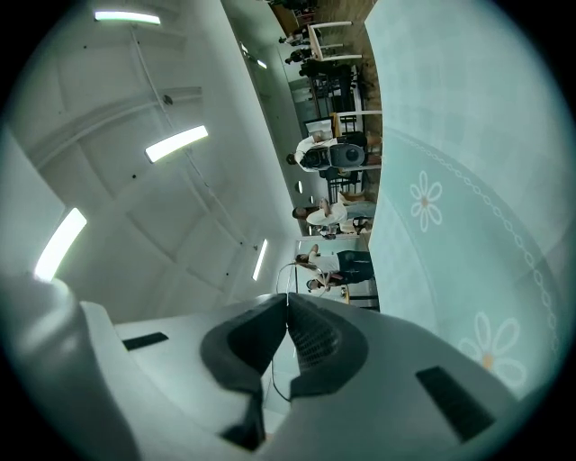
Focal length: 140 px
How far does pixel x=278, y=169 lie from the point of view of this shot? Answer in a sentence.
Along the camera's viewing axis, pixel x=278, y=169 is 11.0 ft out.
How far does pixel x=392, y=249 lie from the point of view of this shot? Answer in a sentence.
Along the camera's viewing axis, pixel x=392, y=249 is 1.6 ft out.
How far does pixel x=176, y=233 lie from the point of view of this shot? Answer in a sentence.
Along the camera's viewing axis, pixel x=176, y=233 is 7.3 ft out.
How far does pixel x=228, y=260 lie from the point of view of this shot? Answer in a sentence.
Along the camera's viewing axis, pixel x=228, y=260 is 11.4 ft out.
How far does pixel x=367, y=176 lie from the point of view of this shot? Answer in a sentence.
Along the camera's viewing axis, pixel x=367, y=176 is 8.5 ft out.
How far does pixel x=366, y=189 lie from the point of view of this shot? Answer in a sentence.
Along the camera's viewing axis, pixel x=366, y=189 is 9.1 ft out.
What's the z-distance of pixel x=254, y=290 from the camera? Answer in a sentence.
Pixel x=254, y=290 has a depth from the camera of 12.5 ft.
